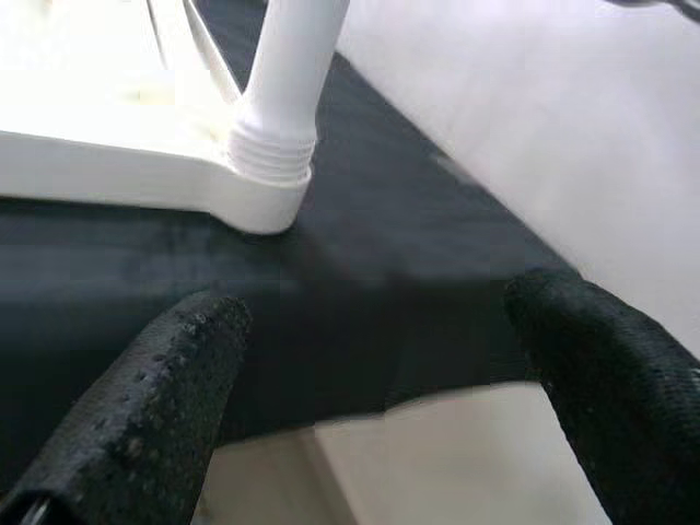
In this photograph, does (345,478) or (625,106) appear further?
(345,478)

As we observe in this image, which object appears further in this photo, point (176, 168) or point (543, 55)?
point (543, 55)

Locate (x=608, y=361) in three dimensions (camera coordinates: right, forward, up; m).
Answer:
(0.041, 0.070, -0.016)

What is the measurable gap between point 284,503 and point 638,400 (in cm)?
89.9

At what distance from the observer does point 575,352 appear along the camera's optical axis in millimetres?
77

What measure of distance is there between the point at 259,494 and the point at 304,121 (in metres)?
0.785

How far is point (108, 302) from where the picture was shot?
19.9cm

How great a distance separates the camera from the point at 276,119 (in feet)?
0.788

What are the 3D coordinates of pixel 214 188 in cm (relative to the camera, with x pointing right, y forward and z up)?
(-7.8, 26.0, 4.2)

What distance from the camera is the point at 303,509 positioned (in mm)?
842

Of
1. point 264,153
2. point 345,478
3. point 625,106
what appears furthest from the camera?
point 345,478

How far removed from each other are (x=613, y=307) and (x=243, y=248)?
212 mm

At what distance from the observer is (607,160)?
417 mm

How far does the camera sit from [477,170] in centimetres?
54.2

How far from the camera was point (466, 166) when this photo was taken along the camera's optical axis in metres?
0.554

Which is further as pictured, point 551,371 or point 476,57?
point 476,57

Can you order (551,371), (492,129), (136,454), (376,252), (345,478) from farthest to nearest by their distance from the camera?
(345,478), (492,129), (376,252), (551,371), (136,454)

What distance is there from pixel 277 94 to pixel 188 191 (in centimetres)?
7.7

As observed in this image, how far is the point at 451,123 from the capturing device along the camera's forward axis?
0.570 meters

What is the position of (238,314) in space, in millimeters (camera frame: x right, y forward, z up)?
(-24, 96, -11)

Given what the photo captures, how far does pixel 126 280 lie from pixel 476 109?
1.508 ft

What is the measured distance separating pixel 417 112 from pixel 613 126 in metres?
0.269

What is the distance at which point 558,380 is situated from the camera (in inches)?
3.23
